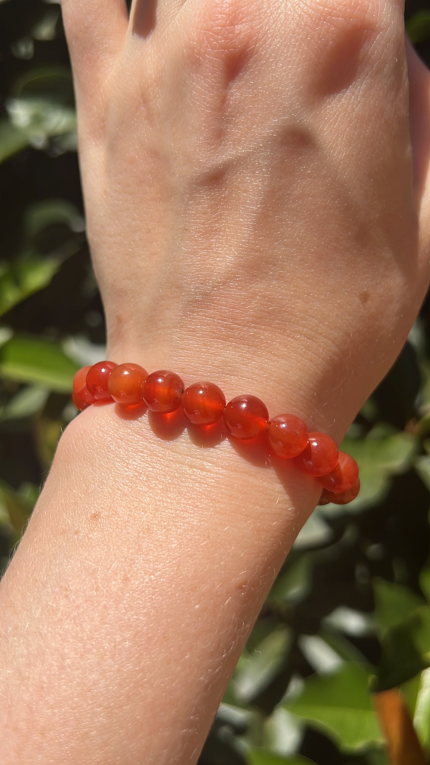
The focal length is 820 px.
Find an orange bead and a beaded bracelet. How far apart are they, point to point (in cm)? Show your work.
Orange bead: at (203, 403), depth ≈ 14.7 cm
Beaded bracelet: at (232, 414), depth ≈ 14.5 cm
Offset in the image plane ≈ 0.5 cm
Depth offset = 14.7 - 14.5 = 0.2 cm
Straight-line distance = √(offset in the image plane² + depth offset²) = √(0.5² + 0.2²) = 0.5 cm
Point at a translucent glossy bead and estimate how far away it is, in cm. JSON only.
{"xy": [82, 390], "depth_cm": 16.8}
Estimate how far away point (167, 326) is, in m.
0.157
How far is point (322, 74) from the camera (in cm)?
15.0
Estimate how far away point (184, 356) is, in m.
0.155
